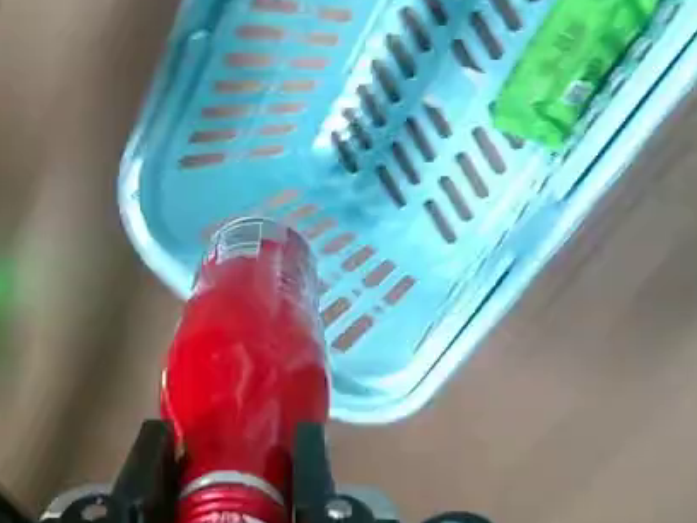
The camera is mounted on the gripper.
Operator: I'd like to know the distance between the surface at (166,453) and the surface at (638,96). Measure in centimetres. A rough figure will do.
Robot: 24 centimeters.
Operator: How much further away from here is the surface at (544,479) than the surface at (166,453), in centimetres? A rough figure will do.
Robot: 40 centimeters.
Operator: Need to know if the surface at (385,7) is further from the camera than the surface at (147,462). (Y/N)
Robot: Y.
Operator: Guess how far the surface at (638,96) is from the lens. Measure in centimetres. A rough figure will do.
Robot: 28 centimeters.
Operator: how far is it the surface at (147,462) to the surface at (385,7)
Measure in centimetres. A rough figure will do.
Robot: 43 centimeters.
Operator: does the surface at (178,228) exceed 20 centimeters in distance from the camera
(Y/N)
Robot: Y.
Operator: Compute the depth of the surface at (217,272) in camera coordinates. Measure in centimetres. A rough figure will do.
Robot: 21 centimeters.
